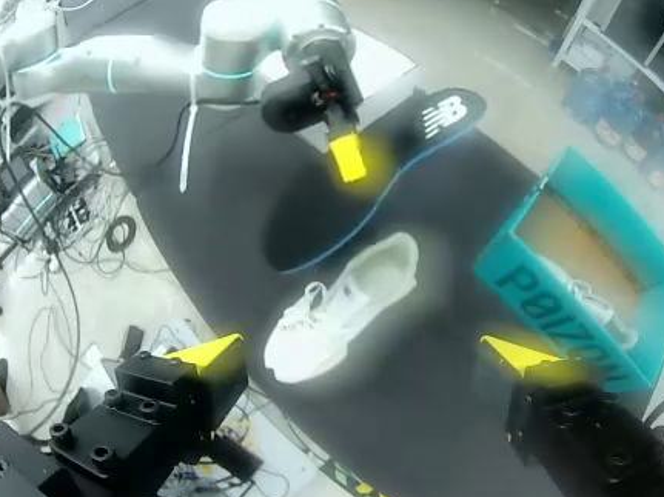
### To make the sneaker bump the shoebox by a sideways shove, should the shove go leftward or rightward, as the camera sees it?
Rightward.

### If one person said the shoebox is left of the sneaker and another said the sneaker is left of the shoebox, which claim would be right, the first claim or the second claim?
The second claim.

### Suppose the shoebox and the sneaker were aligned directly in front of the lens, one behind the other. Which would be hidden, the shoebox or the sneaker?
The shoebox.

